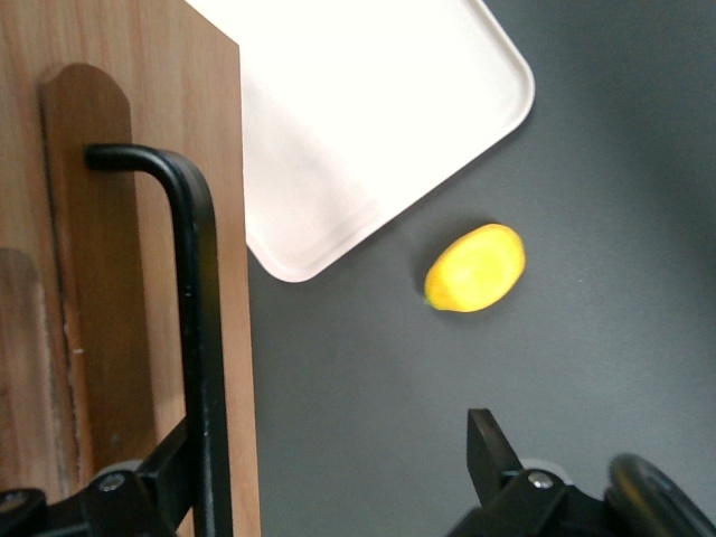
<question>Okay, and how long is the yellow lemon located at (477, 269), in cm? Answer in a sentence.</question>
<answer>From one end to the other, the yellow lemon located at (477, 269) is roughly 8.6 cm.</answer>
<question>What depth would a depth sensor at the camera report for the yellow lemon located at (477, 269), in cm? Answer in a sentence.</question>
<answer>Seen from the camera, the yellow lemon located at (477, 269) lies at a depth of 32.8 cm.</answer>
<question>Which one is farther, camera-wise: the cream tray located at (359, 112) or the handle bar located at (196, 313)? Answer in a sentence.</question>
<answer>Measured from the camera, the farther of the cream tray located at (359, 112) and the handle bar located at (196, 313) is the cream tray.</answer>
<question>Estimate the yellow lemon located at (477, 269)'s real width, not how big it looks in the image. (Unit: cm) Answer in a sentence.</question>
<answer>The yellow lemon located at (477, 269) measures 5.6 cm across.</answer>
